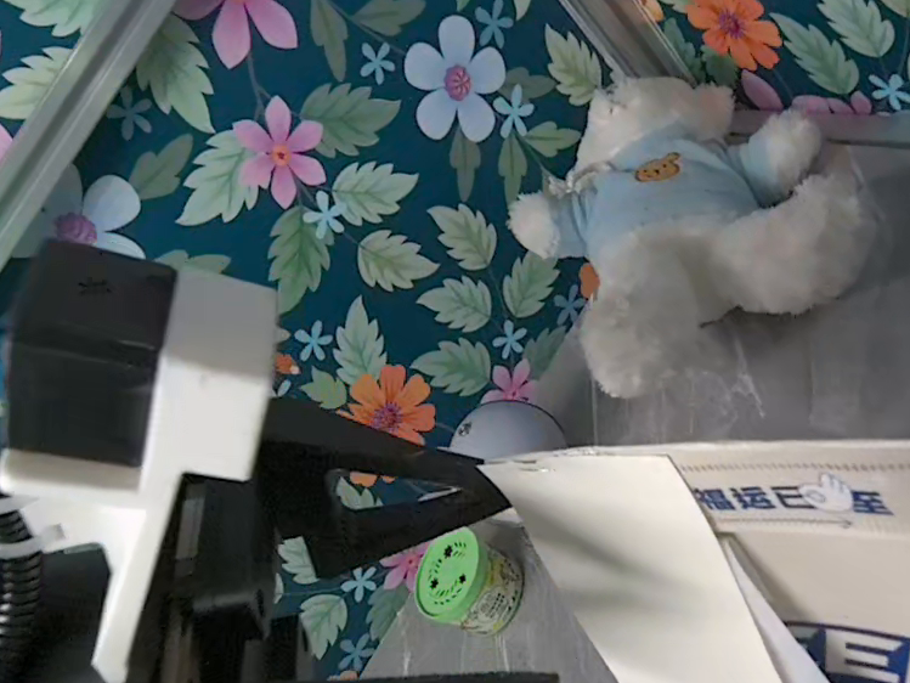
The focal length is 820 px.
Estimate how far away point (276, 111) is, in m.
0.596
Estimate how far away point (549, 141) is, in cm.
70.9
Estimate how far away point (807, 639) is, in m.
0.232
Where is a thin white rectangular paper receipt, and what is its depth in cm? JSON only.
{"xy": [621, 535], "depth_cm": 23.2}
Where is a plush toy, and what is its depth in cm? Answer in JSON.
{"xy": [710, 226], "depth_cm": 53.1}
